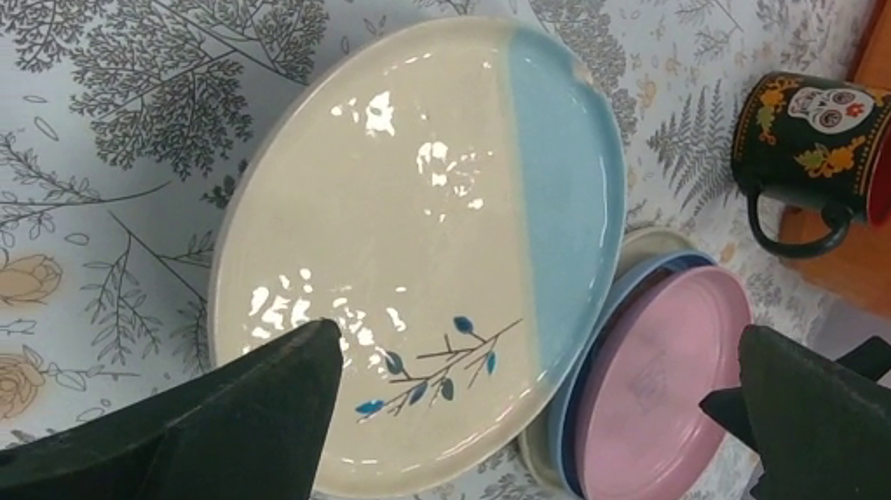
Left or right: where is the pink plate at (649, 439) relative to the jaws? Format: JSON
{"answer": "right"}
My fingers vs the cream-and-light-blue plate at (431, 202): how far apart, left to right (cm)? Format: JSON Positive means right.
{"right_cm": -4.3}
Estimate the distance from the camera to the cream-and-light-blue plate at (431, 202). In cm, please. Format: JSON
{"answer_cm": 26.6}
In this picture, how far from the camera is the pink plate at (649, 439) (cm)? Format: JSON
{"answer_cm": 52.2}
